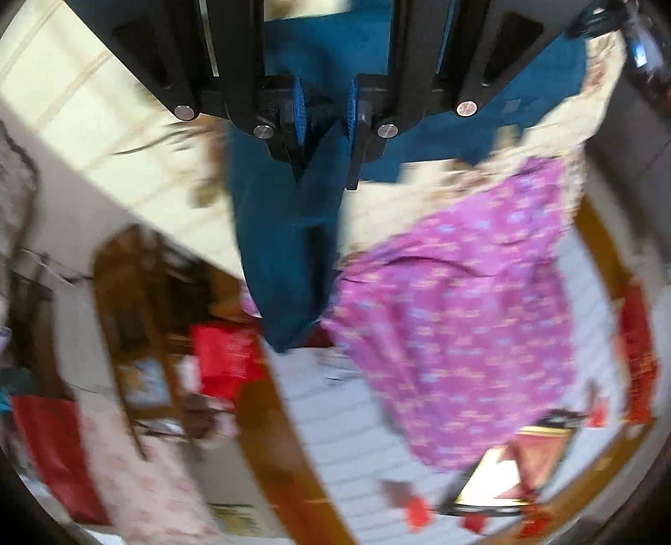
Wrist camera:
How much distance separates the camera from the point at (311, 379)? 105.0 centimetres
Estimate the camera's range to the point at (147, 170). 25.0 centimetres
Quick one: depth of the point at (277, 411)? 100.1 centimetres
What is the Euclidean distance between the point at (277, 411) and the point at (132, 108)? 121.9 centimetres
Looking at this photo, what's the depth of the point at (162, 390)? 66.2 centimetres
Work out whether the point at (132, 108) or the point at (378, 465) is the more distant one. the point at (378, 465)
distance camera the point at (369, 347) 87.0 centimetres
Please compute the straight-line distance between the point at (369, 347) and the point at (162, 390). 77.8 centimetres
